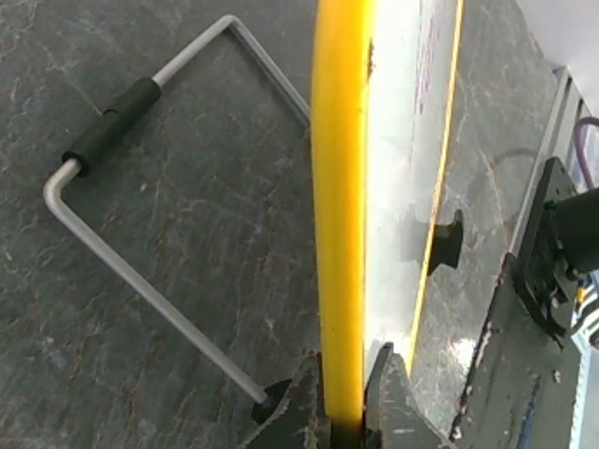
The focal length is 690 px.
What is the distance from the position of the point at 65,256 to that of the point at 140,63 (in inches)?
3.62

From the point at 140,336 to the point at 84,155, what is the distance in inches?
2.48

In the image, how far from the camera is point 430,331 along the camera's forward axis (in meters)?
0.368

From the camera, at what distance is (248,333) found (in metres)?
0.269

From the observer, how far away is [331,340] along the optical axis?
9.0cm

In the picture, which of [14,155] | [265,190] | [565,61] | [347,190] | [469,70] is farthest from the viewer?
[565,61]

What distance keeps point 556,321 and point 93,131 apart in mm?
363

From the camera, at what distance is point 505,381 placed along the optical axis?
1.349ft

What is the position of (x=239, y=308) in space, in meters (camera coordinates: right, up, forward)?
(-0.023, -0.034, 0.270)

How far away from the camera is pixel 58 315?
21.5 centimetres

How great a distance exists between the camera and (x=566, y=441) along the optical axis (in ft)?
1.457

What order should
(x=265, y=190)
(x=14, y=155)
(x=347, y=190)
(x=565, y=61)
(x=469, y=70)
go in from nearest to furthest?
(x=347, y=190)
(x=14, y=155)
(x=265, y=190)
(x=469, y=70)
(x=565, y=61)

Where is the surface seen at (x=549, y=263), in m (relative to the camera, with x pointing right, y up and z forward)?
(0.189, -0.030, 0.502)

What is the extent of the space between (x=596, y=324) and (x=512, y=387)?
0.598 feet

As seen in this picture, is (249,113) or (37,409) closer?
(37,409)

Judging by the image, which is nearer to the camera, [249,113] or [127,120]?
[127,120]

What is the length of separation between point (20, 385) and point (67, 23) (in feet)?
0.435

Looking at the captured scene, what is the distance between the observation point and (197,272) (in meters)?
0.262

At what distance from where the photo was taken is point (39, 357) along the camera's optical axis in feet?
0.674

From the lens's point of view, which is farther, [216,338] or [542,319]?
[542,319]

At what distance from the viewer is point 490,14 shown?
0.634 meters

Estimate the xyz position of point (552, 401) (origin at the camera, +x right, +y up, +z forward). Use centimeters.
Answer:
(17.5, -12.2, 44.9)

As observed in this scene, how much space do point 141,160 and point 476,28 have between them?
16.54 inches
